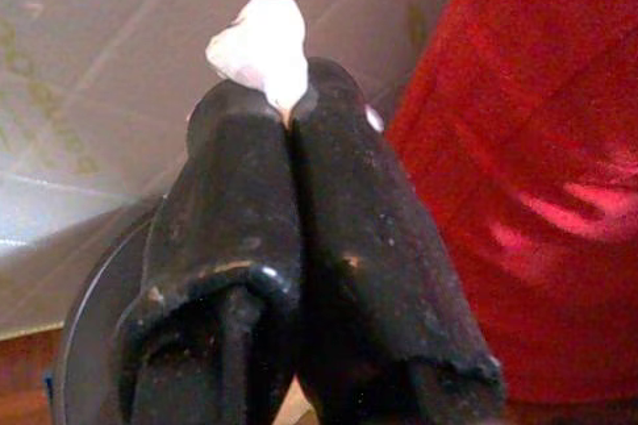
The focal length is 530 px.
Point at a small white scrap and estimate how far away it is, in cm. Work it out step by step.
Pixel: (262, 53)
Opposite edges: (232, 22), (307, 71)
Apparent span = sqrt((307 - 232)**2 + (71 - 22)**2) = 90 px
True span ~ 1.4 cm
Distance from the camera = focal length * true span / apparent span = 530 * 1.4 / 90 = 8.2 cm
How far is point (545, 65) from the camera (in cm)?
21.1
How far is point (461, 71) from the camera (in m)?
0.253
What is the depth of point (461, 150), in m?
0.285
